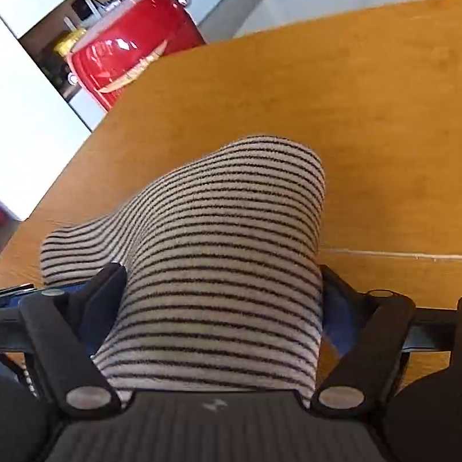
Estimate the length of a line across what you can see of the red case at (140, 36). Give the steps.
Actual size ~ 26.8 cm
Opposite edges: (77, 81), (188, 3)
Size in the image = sqrt((188 - 77)**2 + (81 - 3)**2) = 136 px
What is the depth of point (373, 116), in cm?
26.9
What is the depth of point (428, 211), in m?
0.199
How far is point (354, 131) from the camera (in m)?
0.269
